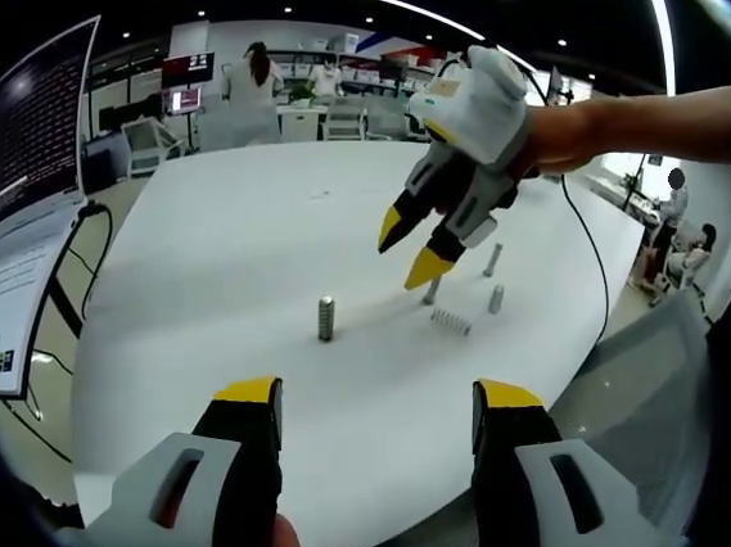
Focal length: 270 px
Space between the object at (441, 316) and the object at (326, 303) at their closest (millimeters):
125 millimeters
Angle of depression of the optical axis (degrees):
38°
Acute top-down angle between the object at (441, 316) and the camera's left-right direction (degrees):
33°
